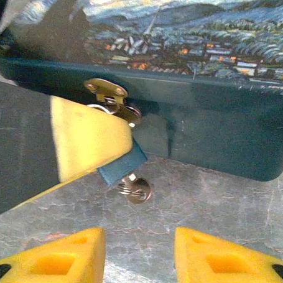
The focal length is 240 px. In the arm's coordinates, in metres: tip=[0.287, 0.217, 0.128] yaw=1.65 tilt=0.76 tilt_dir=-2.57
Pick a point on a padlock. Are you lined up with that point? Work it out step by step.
Padlock: pixel (122, 165)
Where the gripper would land, going straight down: (197, 216)
Gap right in the picture: about -0.019 m
Gap up in the picture: about 0.032 m
Picture right, in the arm's axes = (cos(yaw), sin(yaw)) = (cos(1.65), sin(1.65)) = (-0.079, 0.997)
Picture up, in the arm's axes = (-sin(yaw), cos(yaw)) = (-0.997, -0.079)
Move = gap right * picture right + gap up * picture up = -0.019 * (-0.079, 0.997) + 0.032 * (-0.997, -0.079) = (-0.030, -0.021) m
Target = tip + move = (0.287, 0.217) + (-0.030, -0.021) = (0.257, 0.196) m
Length of the move = sqrt((-0.030)^2 + (-0.021)^2) = 0.037 m
Lined up (within 0.02 m)? 0.037 >= 0.02, so no
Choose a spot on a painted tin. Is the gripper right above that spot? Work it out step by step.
Painted tin: pixel (236, 137)
Where the gripper would land, going straight down: (197, 216)
Gap right in the picture: about 0.037 m
Gap up in the picture: about 0.045 m
Picture right, in the arm's axes = (cos(yaw), sin(yaw)) = (cos(1.65), sin(1.65)) = (-0.079, 0.997)
Picture up, in the arm's axes = (-sin(yaw), cos(yaw)) = (-0.997, -0.079)
Move = gap right * picture right + gap up * picture up = 0.037 * (-0.079, 0.997) + 0.045 * (-0.997, -0.079) = (-0.048, 0.033) m
Target = tip + move = (0.287, 0.217) + (-0.048, 0.033) = (0.239, 0.250) m
Length of the move = sqrt((-0.048)^2 + 0.033^2) = 0.058 m
Lined up (within 0.02 m)? 0.058 >= 0.02, so no
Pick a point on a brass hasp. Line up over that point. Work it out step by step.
Brass hasp: pixel (106, 92)
Where the gripper would land, going straight down: (197, 216)
Gap right in the picture: about -0.026 m
Gap up in the picture: about 0.070 m
Picture right, in the arm's axes = (cos(yaw), sin(yaw)) = (cos(1.65), sin(1.65)) = (-0.079, 0.997)
Picture up, in the arm's axes = (-sin(yaw), cos(yaw)) = (-0.997, -0.079)
Move = gap right * picture right + gap up * picture up = -0.026 * (-0.079, 0.997) + 0.070 * (-0.997, -0.079) = (-0.068, -0.031) m
Target = tip + move = (0.287, 0.217) + (-0.068, -0.031) = (0.219, 0.186) m
Length of the move = sqrt((-0.068)^2 + (-0.031)^2) = 0.075 m
Already lined up (within 0.02 m)? 0.075 >= 0.02, so no
